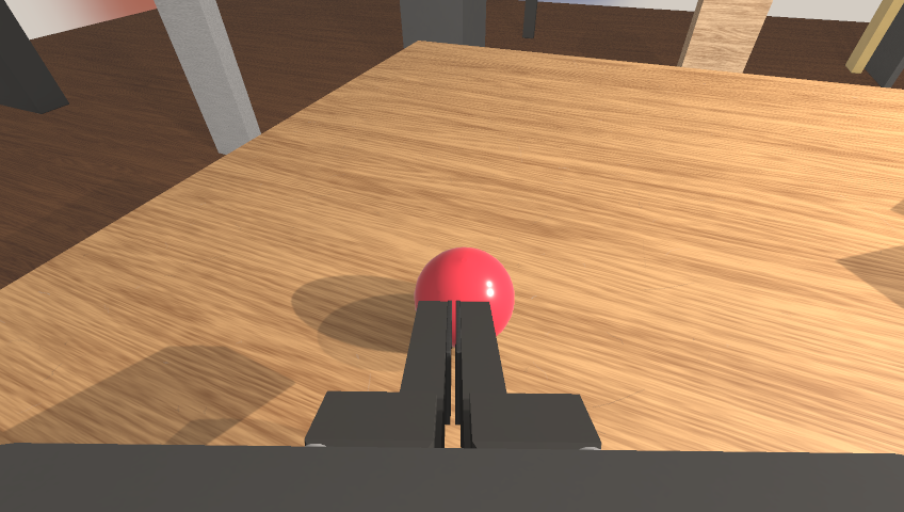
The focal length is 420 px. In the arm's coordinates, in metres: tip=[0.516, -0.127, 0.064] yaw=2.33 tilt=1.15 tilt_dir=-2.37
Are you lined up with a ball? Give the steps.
Ball: pixel (468, 283)
Going straight down, the gripper lands at: (455, 412)
Offset right in the picture ≈ 0.005 m
Offset up in the picture ≈ 0.028 m
Picture right, in the arm's axes = (cos(yaw), sin(yaw)) = (cos(2.33), sin(2.33)) = (-0.688, 0.725)
Picture up, in the arm's axes = (-sin(yaw), cos(yaw)) = (-0.725, -0.688)
Move = offset right × picture right + offset up × picture up = 0.005 × (-0.688, 0.725) + 0.028 × (-0.725, -0.688) = (-0.024, -0.016) m
Target = tip + move = (0.516, -0.127) + (-0.024, -0.016) = (0.492, -0.143) m
Length of the move = √((-0.024)² + (-0.016)²) = 0.029 m
Lined up (within 0.02 m)? 0.029 ≥ 0.02, so no
